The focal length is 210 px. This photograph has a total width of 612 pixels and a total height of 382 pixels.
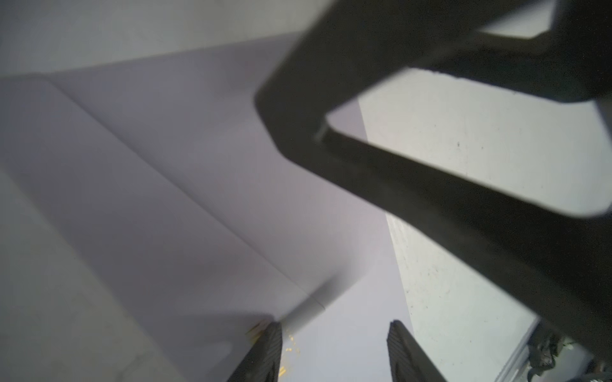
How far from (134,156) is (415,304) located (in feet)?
0.589

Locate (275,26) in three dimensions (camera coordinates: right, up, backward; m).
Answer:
(-0.014, 0.060, -0.082)

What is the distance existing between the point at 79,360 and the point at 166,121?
0.079 meters

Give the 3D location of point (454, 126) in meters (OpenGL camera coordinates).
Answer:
(0.098, 0.044, -0.147)

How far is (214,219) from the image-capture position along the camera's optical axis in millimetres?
83

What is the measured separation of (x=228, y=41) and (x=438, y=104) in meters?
0.125

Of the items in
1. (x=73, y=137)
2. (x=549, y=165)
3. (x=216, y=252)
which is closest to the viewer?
(x=73, y=137)

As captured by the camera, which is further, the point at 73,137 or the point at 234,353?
the point at 234,353

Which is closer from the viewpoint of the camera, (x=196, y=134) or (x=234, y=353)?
(x=196, y=134)

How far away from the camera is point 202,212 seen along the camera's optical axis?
8.0cm

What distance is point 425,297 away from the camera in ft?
0.525

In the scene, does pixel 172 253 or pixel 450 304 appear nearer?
pixel 172 253

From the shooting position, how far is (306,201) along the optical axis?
3.96 inches

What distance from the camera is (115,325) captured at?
0.241 feet

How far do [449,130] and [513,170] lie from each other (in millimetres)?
108

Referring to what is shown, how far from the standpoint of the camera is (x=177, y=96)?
71 mm

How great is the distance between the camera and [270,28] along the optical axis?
0.081m

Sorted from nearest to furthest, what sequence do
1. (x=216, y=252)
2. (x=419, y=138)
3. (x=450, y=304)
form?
(x=216, y=252) → (x=419, y=138) → (x=450, y=304)

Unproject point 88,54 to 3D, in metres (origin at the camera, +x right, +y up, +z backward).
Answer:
(-0.063, 0.037, -0.060)

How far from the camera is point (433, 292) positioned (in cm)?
16.4

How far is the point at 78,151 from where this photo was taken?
62 mm

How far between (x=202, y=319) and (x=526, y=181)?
0.955 ft

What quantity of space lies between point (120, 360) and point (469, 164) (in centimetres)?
22.1
